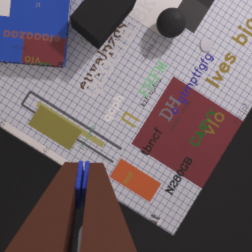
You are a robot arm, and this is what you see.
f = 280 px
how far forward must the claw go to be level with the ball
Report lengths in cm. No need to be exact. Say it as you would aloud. twenty-six centimetres
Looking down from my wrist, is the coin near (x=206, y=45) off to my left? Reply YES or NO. NO
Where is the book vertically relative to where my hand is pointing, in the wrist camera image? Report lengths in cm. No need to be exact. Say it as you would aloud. up by two centimetres
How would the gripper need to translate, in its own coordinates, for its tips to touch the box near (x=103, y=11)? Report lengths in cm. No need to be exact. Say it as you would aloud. right by zero centimetres / up by two centimetres / forward by twenty-six centimetres
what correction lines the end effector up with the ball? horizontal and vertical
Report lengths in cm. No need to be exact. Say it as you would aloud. right by nine centimetres / up by zero centimetres
